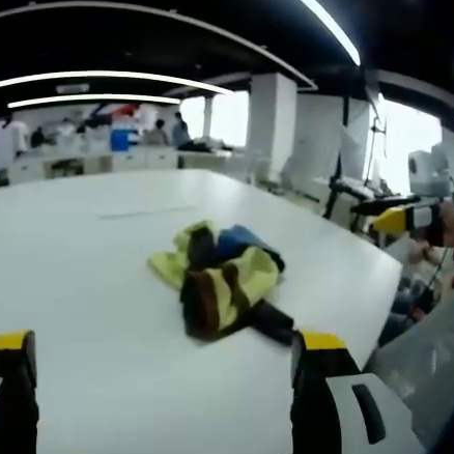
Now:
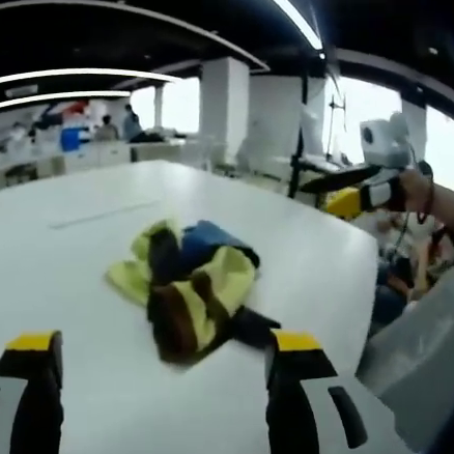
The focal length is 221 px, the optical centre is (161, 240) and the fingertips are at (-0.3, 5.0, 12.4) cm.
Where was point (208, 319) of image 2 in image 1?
[232, 304]
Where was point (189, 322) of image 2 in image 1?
[214, 302]
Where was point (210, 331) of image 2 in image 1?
[232, 314]
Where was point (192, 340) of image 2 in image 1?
[215, 318]
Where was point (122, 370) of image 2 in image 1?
[152, 338]
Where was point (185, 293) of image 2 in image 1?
[215, 278]
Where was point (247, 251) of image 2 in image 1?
[274, 255]
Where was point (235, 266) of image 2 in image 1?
[261, 266]
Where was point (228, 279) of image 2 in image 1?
[253, 274]
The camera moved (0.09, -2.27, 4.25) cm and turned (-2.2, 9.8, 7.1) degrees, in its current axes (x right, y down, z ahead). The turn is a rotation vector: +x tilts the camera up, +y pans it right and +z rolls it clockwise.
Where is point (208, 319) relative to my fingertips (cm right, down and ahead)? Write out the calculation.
In image 1: (232, 304)
Lens distortion: small
With the camera's turn undone = (232, 304) rotated by (2.2, -9.8, -7.1) degrees = (198, 286)
Parallax in y = 286 - 319 = -33 px
Pixels from centre = 286 - 240 = 46 px
Depth = (focal length * move down - pixels from centre * move ahead) / parallax = (221 * (-2.27) - 46 * 4.25) / (-33) = (-501.67 - 195.5) / (-33) = -697.17 / (-33) = 21.1 cm
Right of the camera ≈ 4.8 cm
Down from the camera ≈ 8.0 cm
From the fingertips = (right, down, depth) - fingertips = (4.8, 8.0, 21.1) - (-0.3, 5.0, 12.4) = (5.1, 3.0, 8.7) cm
Between the fingers? no
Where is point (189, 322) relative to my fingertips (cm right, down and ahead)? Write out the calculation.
In image 1: (214, 302)
Lens distortion: small
With the camera's turn undone = (214, 302) rotated by (2.2, -9.8, -7.1) degrees = (181, 287)
Parallax in y = 287 - 322 = -35 px
Pixels from centre = 287 - 240 = 47 px
Depth = (focal length * move down - pixels from centre * move ahead) / parallax = (221 * (-2.27) - 47 * 4.25) / (-35) = (-501.67 - 199.75) / (-35) = -701.42 / (-35) = 20.0 cm
Right of the camera ≈ 2.6 cm
Down from the camera ≈ 7.9 cm
From the fingertips = (right, down, depth) - fingertips = (2.6, 7.9, 20.0) - (-0.3, 5.0, 12.4) = (2.9, 2.9, 7.6) cm
Between the fingers? no
